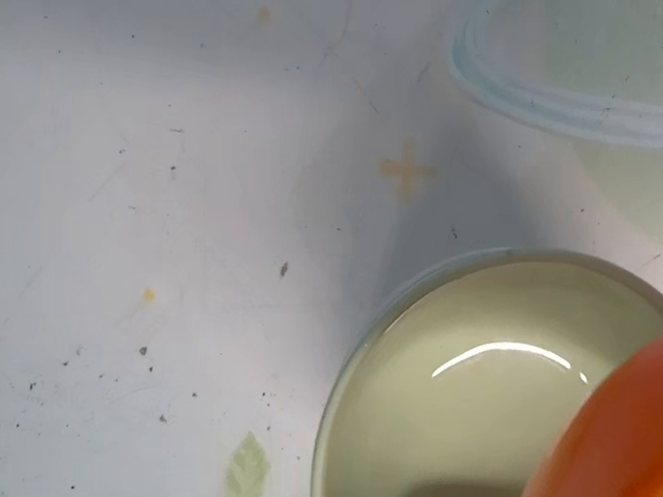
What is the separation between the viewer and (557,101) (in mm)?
258

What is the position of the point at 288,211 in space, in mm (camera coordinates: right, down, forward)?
(-14, -14, 269)

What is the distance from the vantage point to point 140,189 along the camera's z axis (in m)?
0.275

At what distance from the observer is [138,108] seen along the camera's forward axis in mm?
275

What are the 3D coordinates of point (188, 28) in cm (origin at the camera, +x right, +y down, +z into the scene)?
(-5.2, -8.1, 27.3)

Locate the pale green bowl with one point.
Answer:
(451,432)

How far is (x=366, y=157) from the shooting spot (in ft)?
0.874

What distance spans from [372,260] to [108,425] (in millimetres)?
117

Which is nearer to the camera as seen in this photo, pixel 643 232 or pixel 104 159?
pixel 643 232

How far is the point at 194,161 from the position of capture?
0.273 meters

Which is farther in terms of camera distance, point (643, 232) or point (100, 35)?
point (100, 35)

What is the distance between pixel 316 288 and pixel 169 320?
57 mm

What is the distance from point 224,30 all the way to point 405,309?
15.3 cm

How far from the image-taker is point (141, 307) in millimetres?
275

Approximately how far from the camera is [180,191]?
273 millimetres

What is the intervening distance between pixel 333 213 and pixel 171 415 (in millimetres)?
97

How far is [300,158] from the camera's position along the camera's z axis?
26.9 centimetres
